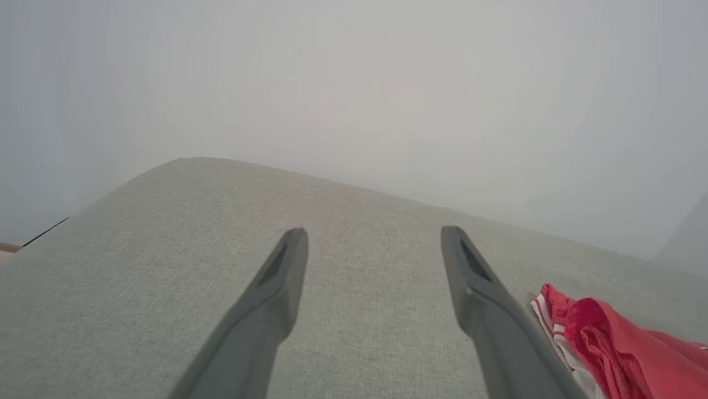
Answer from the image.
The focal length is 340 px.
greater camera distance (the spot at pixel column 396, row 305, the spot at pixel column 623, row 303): spot at pixel column 623, row 303
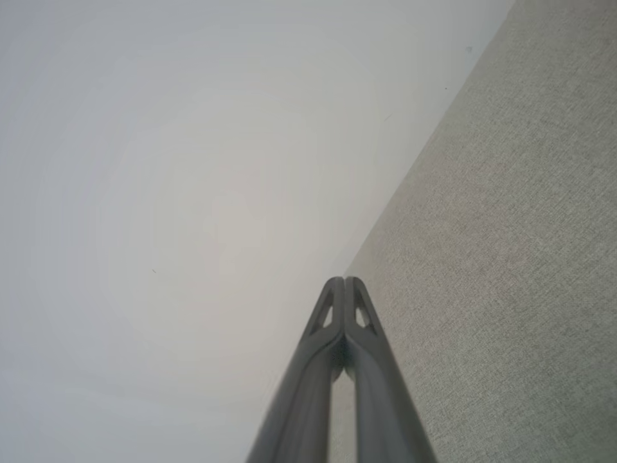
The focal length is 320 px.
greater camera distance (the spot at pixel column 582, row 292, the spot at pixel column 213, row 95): spot at pixel column 213, row 95
